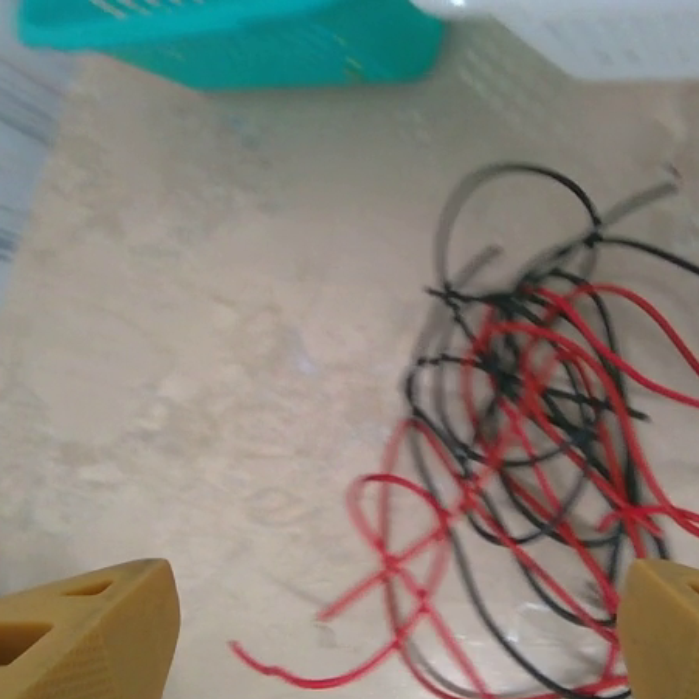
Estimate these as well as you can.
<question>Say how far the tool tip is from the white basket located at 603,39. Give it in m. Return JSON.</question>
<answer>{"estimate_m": 0.216}</answer>
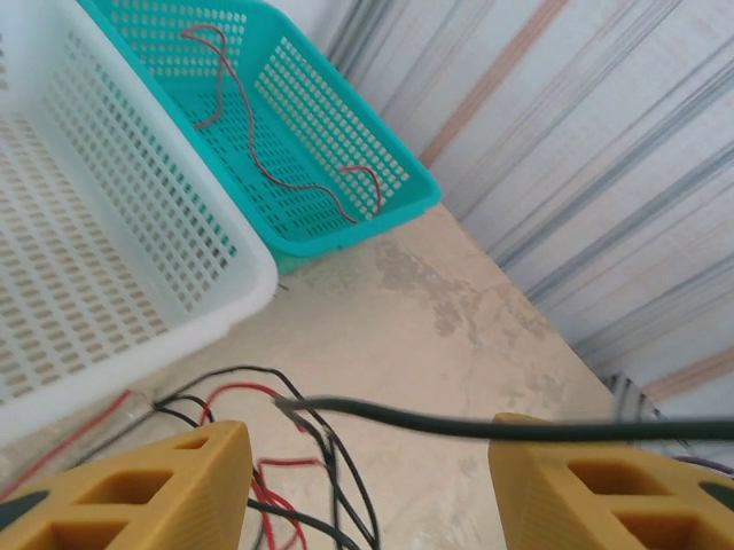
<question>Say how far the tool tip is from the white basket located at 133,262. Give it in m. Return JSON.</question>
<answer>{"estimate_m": 0.339}</answer>
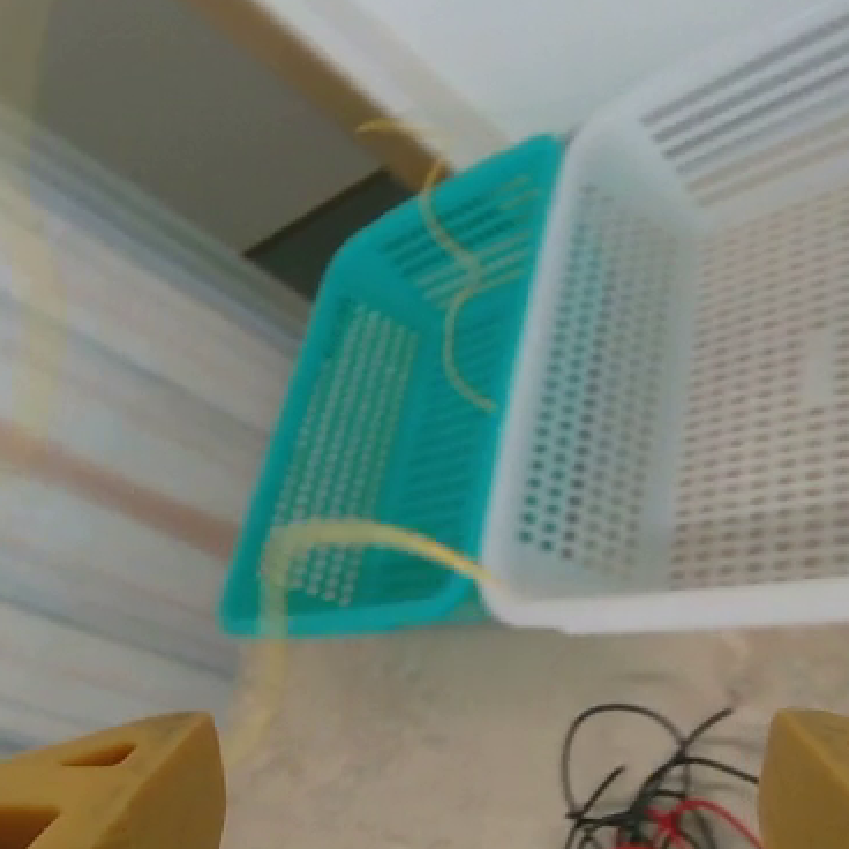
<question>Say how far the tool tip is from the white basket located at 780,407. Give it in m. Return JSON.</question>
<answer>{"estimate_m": 0.447}</answer>
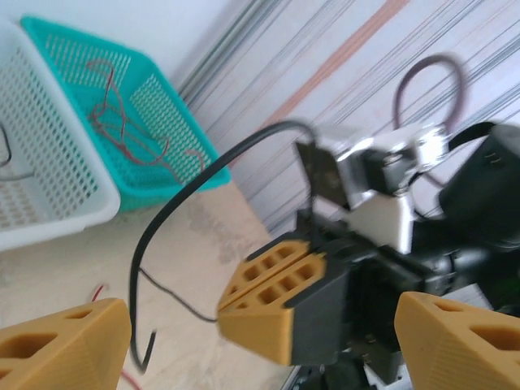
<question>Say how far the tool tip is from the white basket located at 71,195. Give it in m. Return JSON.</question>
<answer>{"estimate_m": 0.397}</answer>
